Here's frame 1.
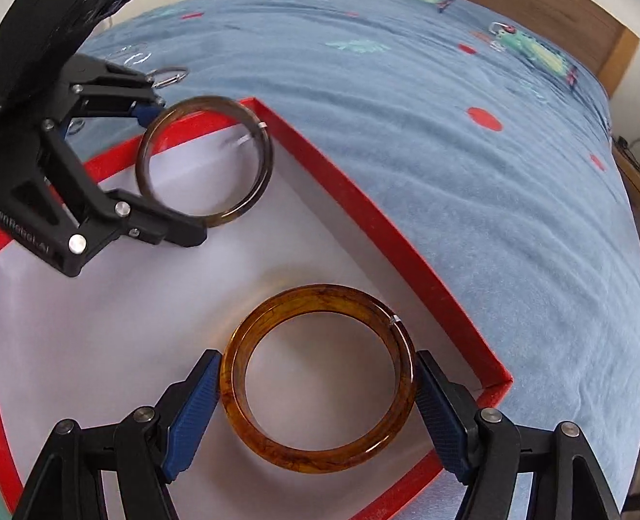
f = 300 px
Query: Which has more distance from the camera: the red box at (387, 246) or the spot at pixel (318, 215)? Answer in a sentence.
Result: Of the spot at pixel (318, 215) and the red box at (387, 246), the more remote from the camera is the spot at pixel (318, 215).
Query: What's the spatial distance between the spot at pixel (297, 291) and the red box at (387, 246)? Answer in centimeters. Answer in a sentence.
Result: Measured point to point, the spot at pixel (297, 291) and the red box at (387, 246) are 4.2 cm apart.
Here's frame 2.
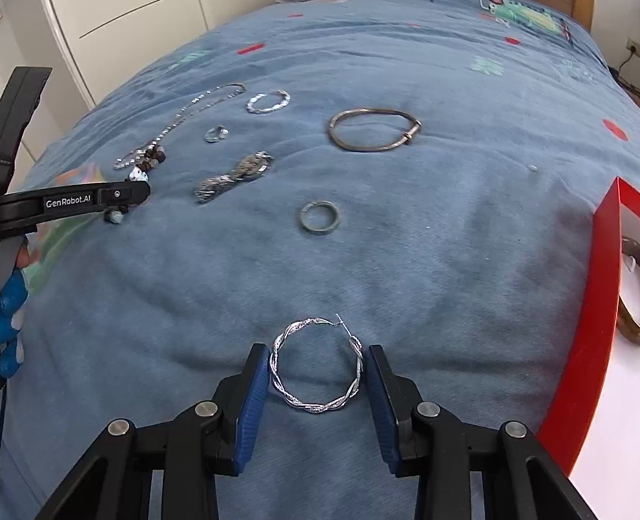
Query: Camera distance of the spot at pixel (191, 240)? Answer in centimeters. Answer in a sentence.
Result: The depth of the spot at pixel (191, 240) is 17.1 cm.
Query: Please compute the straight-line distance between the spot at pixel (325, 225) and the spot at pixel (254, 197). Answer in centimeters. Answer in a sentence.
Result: The distance separating the spot at pixel (325, 225) and the spot at pixel (254, 197) is roughly 5.4 cm.
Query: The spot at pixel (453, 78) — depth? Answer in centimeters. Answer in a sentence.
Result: From the viewpoint of this photo, the spot at pixel (453, 78) is 25.7 cm away.
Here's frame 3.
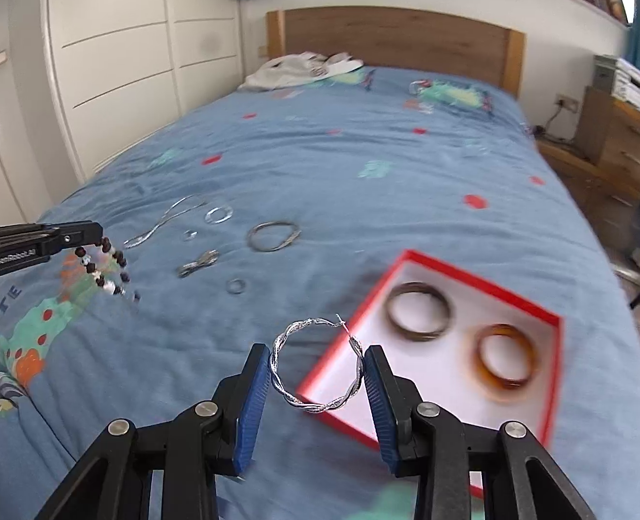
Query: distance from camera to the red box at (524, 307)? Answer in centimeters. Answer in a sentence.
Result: The camera sees the red box at (524, 307) at a depth of 26.7 cm.
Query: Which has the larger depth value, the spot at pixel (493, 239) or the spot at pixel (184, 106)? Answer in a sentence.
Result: Of the two, the spot at pixel (493, 239) and the spot at pixel (184, 106), the farther is the spot at pixel (184, 106).
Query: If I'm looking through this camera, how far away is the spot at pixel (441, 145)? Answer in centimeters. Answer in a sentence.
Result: The camera is separated from the spot at pixel (441, 145) by 69.4 cm.
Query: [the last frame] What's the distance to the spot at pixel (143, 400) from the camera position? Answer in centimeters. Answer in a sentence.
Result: The range from the camera to the spot at pixel (143, 400) is 23.4 cm.
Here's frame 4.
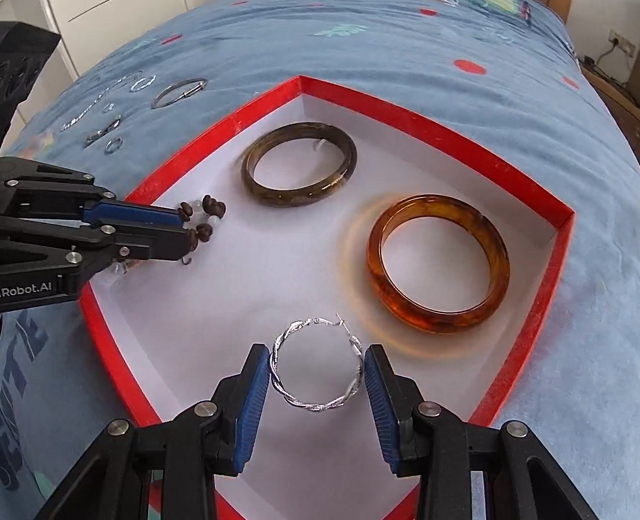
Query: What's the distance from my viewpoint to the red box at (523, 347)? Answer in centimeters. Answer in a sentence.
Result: Along the camera's viewing axis, the red box at (523, 347) is 9.1 cm out.
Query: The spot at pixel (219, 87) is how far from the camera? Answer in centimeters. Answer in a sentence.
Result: As far as I can tell, the spot at pixel (219, 87) is 26.4 cm from the camera.
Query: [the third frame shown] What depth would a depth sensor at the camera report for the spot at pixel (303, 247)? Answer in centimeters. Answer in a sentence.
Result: Measured from the camera, the spot at pixel (303, 247) is 38.4 cm away.
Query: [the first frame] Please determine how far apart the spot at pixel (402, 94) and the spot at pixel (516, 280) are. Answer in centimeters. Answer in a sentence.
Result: The spot at pixel (402, 94) and the spot at pixel (516, 280) are 21.1 cm apart.
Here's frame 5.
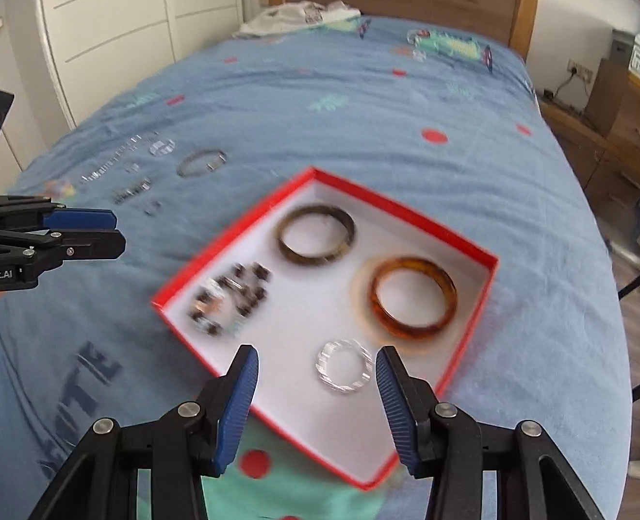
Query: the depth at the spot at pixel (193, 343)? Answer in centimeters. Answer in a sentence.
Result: The camera is separated from the spot at pixel (193, 343) by 22.0 cm.
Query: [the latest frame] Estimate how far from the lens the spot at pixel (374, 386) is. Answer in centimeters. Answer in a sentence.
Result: The spot at pixel (374, 386) appears at a camera distance of 19.8 cm.
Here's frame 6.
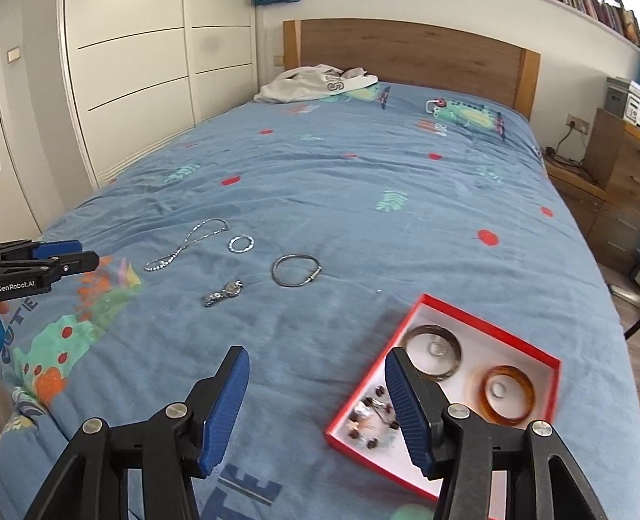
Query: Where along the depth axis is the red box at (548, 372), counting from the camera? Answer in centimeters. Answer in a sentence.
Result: The red box at (548, 372) lies at roughly 26.1 cm from the camera.
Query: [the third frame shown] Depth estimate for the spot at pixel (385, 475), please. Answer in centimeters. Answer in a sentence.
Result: The depth of the spot at pixel (385, 475) is 18.5 cm.
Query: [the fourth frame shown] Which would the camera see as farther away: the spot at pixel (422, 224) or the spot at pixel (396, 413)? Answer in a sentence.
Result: Of the spot at pixel (422, 224) and the spot at pixel (396, 413), the one sitting further away is the spot at pixel (422, 224).
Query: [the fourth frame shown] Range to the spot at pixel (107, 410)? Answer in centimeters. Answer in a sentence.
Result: The scene depth at the spot at pixel (107, 410) is 11.2 cm.
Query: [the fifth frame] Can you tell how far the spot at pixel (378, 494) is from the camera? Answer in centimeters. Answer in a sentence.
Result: The spot at pixel (378, 494) has a depth from the camera of 14.5 cm.
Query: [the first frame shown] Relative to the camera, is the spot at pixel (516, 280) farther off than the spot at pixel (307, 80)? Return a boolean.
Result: false
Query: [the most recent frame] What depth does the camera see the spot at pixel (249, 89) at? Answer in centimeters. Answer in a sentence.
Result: The photo places the spot at pixel (249, 89) at a depth of 185.2 cm.
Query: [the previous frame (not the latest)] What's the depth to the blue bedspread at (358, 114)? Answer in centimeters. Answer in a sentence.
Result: The distance from the camera to the blue bedspread at (358, 114) is 46.9 cm.
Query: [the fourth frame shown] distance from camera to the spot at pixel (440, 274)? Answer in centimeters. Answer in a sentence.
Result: The estimated depth of the spot at pixel (440, 274) from the camera is 14.3 cm.
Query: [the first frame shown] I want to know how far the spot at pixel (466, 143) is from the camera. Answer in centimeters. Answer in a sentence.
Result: From the lens, the spot at pixel (466, 143) is about 22.3 cm away.
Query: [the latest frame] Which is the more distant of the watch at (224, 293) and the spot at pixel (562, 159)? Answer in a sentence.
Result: Of the watch at (224, 293) and the spot at pixel (562, 159), the more distant from the viewpoint is the spot at pixel (562, 159).
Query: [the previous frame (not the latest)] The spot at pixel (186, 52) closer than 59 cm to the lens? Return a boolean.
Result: false
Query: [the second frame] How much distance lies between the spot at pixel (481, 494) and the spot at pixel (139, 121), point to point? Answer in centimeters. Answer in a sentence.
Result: A straight line from the spot at pixel (481, 494) to the spot at pixel (139, 121) would be 45.0 cm long.
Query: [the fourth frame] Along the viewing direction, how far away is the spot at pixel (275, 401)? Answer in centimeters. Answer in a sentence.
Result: The camera sees the spot at pixel (275, 401) at a depth of 11.9 cm.
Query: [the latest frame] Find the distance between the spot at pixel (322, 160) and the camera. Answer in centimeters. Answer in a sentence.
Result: The distance between the lens and the spot at pixel (322, 160) is 72.1 cm.
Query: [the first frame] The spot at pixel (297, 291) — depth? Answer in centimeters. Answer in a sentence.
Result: Looking through the camera, the spot at pixel (297, 291) is about 12.4 cm away.
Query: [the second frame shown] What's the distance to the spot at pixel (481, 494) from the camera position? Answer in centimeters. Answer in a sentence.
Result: The distance from the camera to the spot at pixel (481, 494) comes out to 7.4 cm.
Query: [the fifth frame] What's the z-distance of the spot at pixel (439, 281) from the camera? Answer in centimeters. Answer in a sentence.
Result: The camera sees the spot at pixel (439, 281) at a depth of 24.7 cm.
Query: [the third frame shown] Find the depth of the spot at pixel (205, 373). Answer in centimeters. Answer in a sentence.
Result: The camera sees the spot at pixel (205, 373) at a depth of 25.9 cm.
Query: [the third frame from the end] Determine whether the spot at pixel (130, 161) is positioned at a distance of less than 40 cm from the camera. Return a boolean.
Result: true
